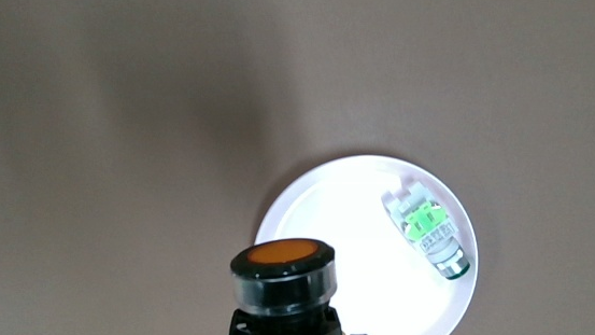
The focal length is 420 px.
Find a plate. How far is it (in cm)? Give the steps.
Location: (393, 297)
Edge pixels: (309, 171), (457, 322)
Span in pixels = √((457 − 309)² + (322 − 171)²) = 211 px
Physical span ≈ 17.7 cm
Distance from the camera = focal length × physical span / span in pixels = 420 × 17.7 / 211 = 35.2 cm
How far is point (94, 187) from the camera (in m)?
0.33
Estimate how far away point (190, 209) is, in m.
0.34
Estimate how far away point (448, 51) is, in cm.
32.7
